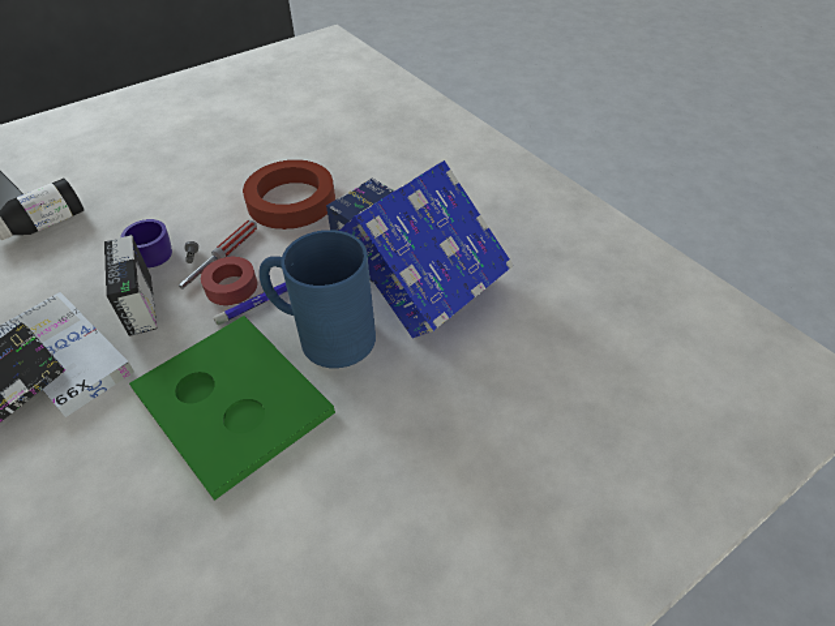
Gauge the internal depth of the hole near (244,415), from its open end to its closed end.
~0.4cm.
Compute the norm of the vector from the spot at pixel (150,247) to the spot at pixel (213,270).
~7.7cm.
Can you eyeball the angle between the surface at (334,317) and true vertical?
~0°.
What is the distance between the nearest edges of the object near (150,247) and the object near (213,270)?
~6.2cm.
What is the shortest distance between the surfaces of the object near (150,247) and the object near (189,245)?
~1.5cm.
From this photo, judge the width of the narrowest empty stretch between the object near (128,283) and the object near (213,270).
~5.3cm.
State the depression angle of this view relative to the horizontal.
~47°.
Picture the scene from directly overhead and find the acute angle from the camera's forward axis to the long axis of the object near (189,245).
~7°.
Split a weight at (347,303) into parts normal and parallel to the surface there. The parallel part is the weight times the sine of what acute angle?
~90°.
